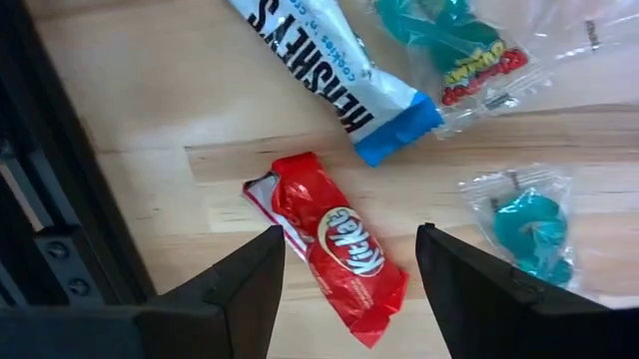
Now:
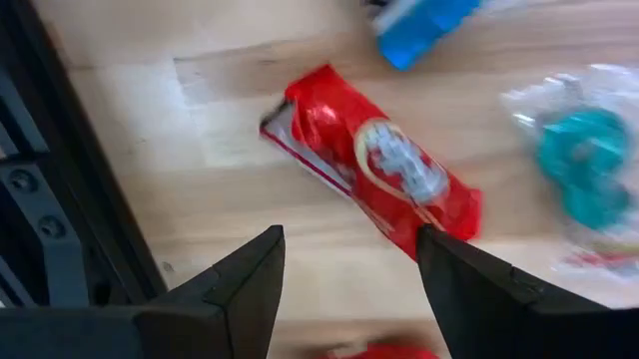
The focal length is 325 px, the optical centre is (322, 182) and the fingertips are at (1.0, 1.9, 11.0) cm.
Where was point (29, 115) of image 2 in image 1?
[64, 194]
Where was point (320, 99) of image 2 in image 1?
[299, 178]
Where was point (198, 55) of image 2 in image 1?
[206, 145]
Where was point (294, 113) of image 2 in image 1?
[275, 184]
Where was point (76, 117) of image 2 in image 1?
[101, 192]
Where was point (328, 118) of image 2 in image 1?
[303, 195]
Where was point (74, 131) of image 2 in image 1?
[99, 203]
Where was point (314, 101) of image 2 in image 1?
[293, 178]
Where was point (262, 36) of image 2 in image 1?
[260, 132]
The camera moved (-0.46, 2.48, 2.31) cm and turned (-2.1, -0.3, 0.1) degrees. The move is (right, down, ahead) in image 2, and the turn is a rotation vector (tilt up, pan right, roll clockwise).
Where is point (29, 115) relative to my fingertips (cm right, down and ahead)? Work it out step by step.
In image 1: (64, 194)
Lens distortion: small
With the camera's turn undone = (64, 194) rotated by (2.1, 0.3, -0.1) degrees = (67, 183)
Disparity in y = 183 - 115 = 68 px
Pixels from centre = 183 - 182 = 1 px
Depth = (focal length × move down - pixels from centre × move ahead) / disparity = (325 × 2.48 - 1 × 2.31) / 68 = (806 - 2.31) / 68 = 803.69 / 68 = 11.8 cm
Right of the camera ≈ -10.8 cm
Down from the camera ≈ -2.5 cm
Offset = (right, down, depth) - fingertips = (-10.8, -2.5, 11.8) - (1.0, 1.9, 11.0) = (-11.8, -4.4, 0.8) cm
Is that point where the fingertips would close? no
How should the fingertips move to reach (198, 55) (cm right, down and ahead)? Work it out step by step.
In image 1: (206, 145)
Lens distortion: small
With the camera's turn undone = (206, 145) rotated by (2.1, 0.3, -0.1) degrees = (207, 133)
Disparity in y = 133 - 55 = 78 px
Pixels from centre = 133 - 182 = -49 px
Depth = (focal length × move down - pixels from centre × move ahead) / disparity = (325 × 2.48 - (-49) × 2.31) / 78 = (806 - (-113.19)) / 78 = 919.19 / 78 = 11.8 cm
Right of the camera = (x - centre x) × depth / focal length = (198 - 322) × 11.8 / 325 = -4.5 cm
Down from the camera = (y - centre y) × depth / focal length = (55 - 182) × 11.8 / 325 = -4.6 cm
Offset = (right, down, depth) - fingertips = (-4.5, -4.6, 11.8) - (1.0, 1.9, 11.0) = (-5.5, -6.5, 0.8) cm
Is that point where the fingertips would close? no
